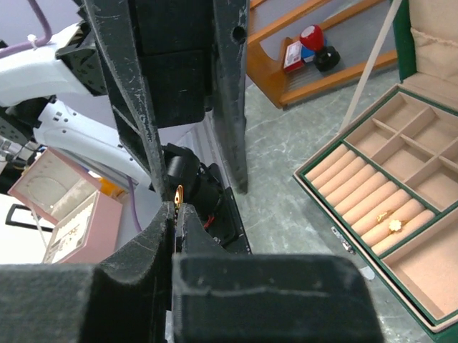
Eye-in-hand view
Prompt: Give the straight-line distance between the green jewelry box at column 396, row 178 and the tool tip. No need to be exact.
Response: 0.27 m.

